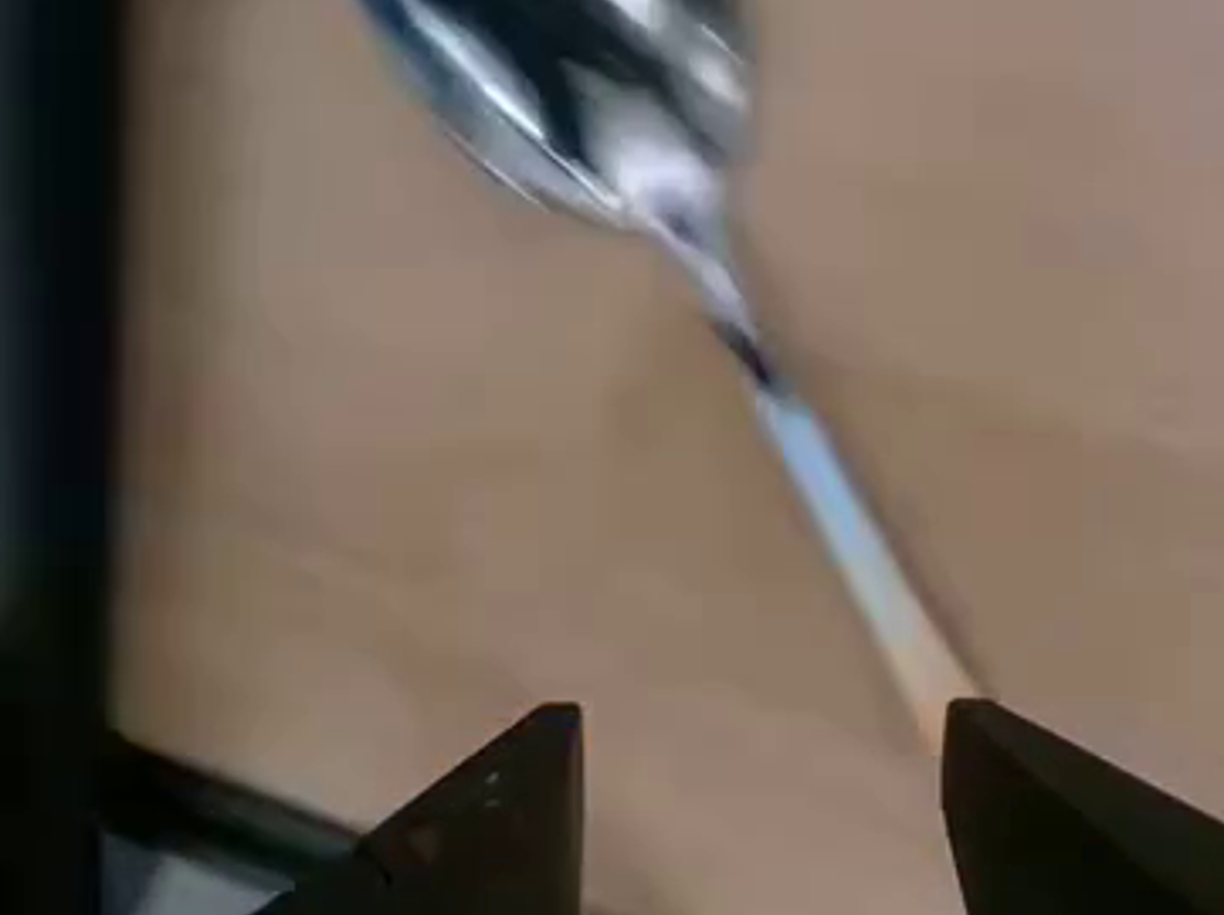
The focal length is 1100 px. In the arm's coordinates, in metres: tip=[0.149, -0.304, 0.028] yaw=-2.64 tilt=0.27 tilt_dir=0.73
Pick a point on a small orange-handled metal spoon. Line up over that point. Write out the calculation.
Small orange-handled metal spoon: pixel (828, 496)
Going straight down, the gripper lands at: (804, 618)
Error right in the picture ≈ 0.002 m
Error up in the picture ≈ 0.017 m
Picture right, in the arm's axes = (cos(yaw), sin(yaw)) = (cos(-2.64), sin(-2.64)) = (-0.877, -0.481)
Picture up, in the arm's axes = (-sin(yaw), cos(yaw)) = (0.481, -0.877)
Move = error right · picture right + error up · picture up = 0.002 · (-0.877, -0.481) + 0.017 · (0.481, -0.877) = (0.006, -0.016) m
Goal = tip + move = (0.149, -0.304) + (0.006, -0.016) = (0.155, -0.320) m
Distance to move = √(0.006² + (-0.016)²) = 0.017 m
Lined up to begin with (within 0.02 m)? 0.017 < 0.02, so yes
